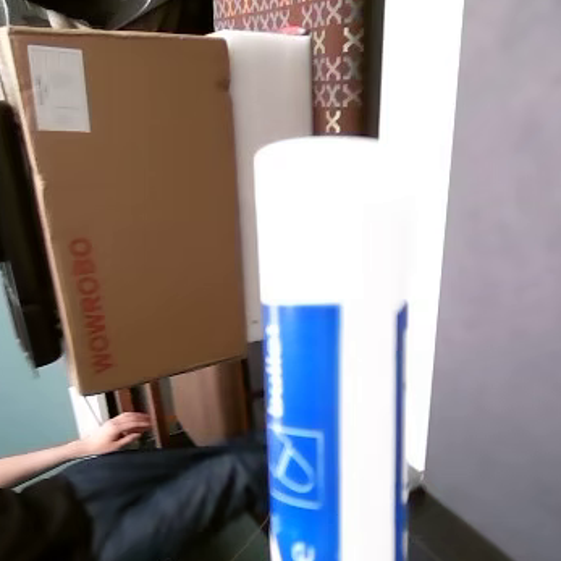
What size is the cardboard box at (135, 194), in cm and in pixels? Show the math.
Physical size ≈ 41.9 cm
Endpoints: (106, 33), (167, 373)
Size in pixels = √((167 − 106)² + (373 − 33)²) = 345 px
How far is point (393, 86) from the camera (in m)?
0.407
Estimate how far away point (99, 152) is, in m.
0.607
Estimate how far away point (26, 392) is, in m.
2.810
